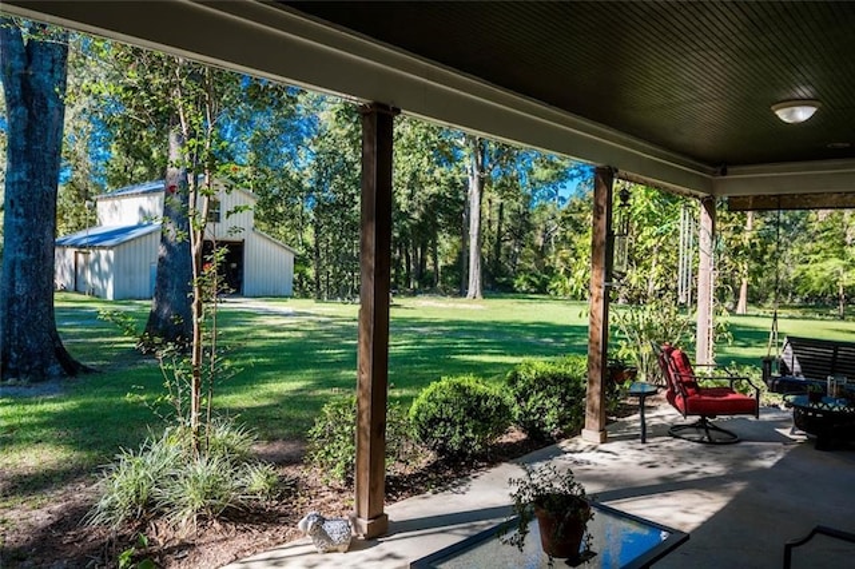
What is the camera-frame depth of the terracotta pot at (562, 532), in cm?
243.0
